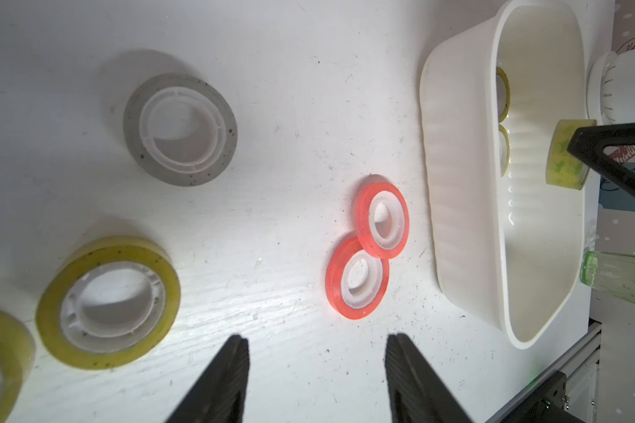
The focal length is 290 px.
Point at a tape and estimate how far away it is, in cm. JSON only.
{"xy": [97, 334], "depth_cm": 11.8}
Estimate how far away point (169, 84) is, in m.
0.122
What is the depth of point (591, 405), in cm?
55.9
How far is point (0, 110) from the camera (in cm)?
10.8
